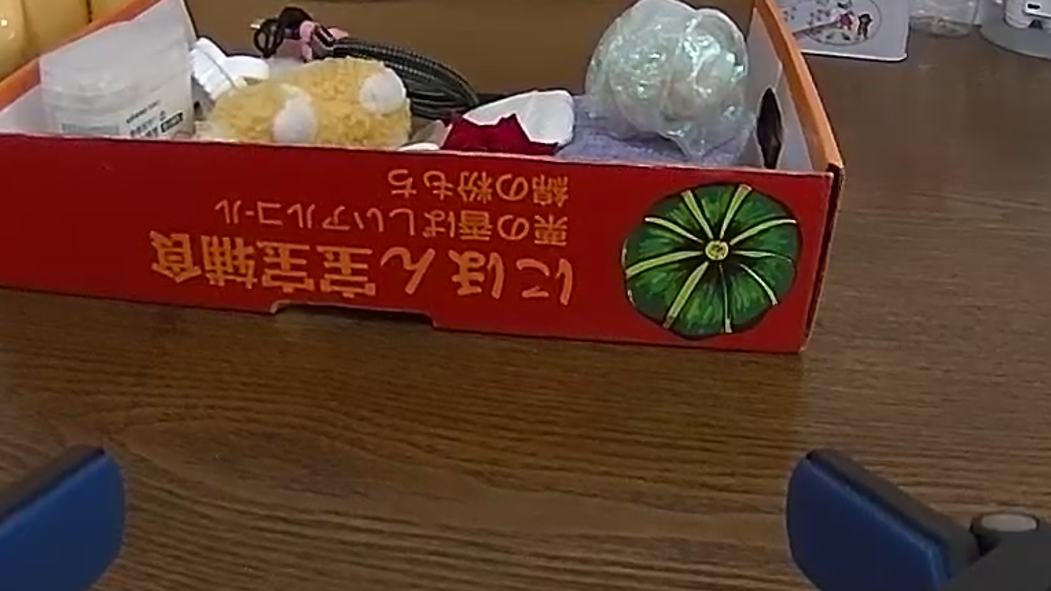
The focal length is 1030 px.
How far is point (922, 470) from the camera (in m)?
0.286
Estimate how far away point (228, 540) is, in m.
0.271
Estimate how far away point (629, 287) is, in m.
0.339
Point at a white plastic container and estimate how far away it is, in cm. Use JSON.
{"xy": [118, 84], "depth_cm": 38.3}
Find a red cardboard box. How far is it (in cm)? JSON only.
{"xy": [377, 249], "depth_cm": 34.7}
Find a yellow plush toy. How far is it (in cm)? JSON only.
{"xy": [315, 98], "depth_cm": 42.6}
